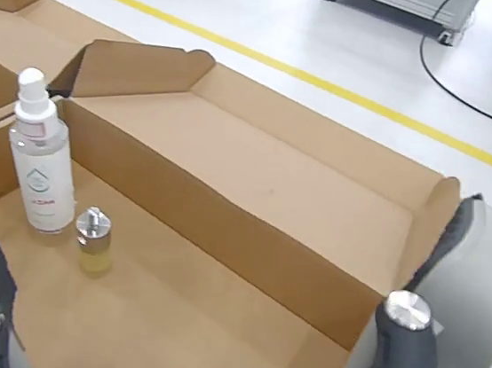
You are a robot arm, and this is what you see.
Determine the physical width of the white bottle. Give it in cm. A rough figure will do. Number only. 4
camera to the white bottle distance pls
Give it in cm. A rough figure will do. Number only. 29
